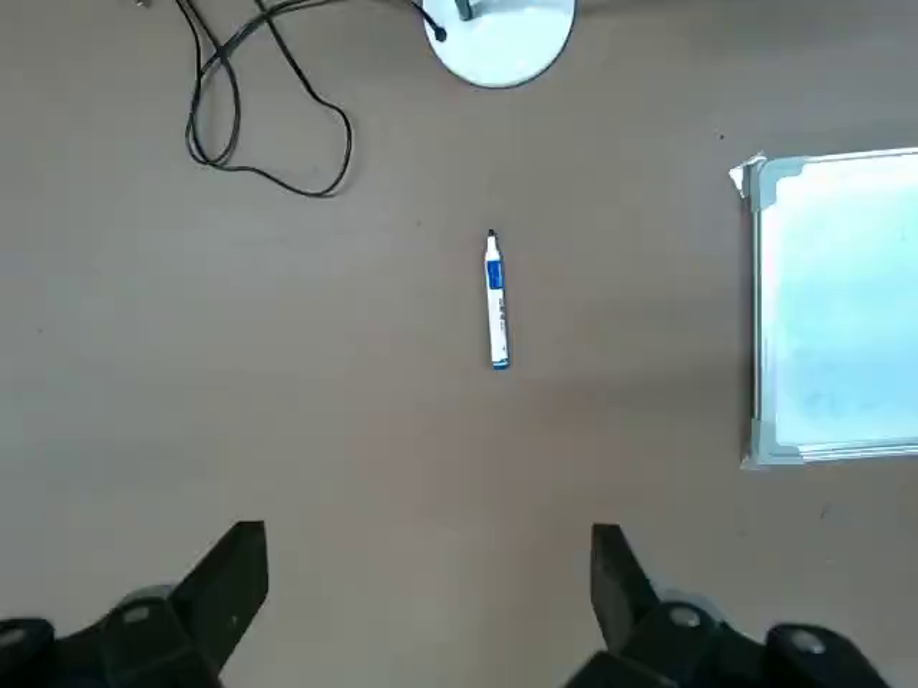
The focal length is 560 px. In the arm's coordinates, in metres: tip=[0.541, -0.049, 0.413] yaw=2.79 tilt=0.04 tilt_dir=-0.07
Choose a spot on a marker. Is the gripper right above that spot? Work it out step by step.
Marker: pixel (492, 257)
Going straight down, the gripper lands at: (474, 346)
Error right in the image ≈ 0.018 m
Error up in the image ≈ 0.088 m
Image right, in the arm's axes = (cos(yaw), sin(yaw)) = (cos(2.79), sin(2.79)) = (-0.939, 0.344)
Image up, in the arm's axes = (-sin(yaw), cos(yaw)) = (-0.344, -0.939)
Move = error right · image right + error up · image up = 0.018 · (-0.939, 0.344) + 0.088 · (-0.344, -0.939) = (-0.047, -0.076) m
New position = tip + move = (0.541, -0.049) + (-0.047, -0.076) = (0.494, -0.125) m
Length of the move = √((-0.047)² + (-0.076)²) = 0.089 m
Lined up (within 0.02 m)? 0.089 ≥ 0.02, so no
